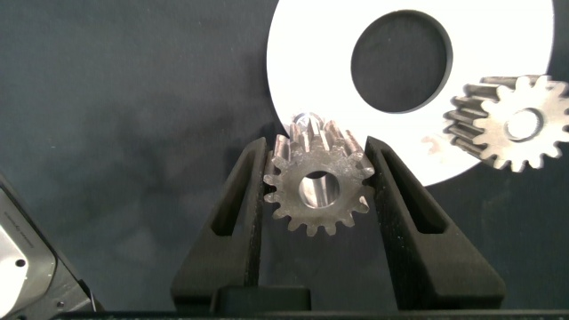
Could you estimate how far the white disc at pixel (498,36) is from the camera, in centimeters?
13.8cm
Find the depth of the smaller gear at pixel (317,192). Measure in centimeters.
11.3cm
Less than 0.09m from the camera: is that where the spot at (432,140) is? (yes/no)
no
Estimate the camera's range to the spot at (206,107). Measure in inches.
6.6in
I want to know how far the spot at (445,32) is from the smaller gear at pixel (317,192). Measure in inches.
4.1in
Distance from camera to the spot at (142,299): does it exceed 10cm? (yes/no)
yes
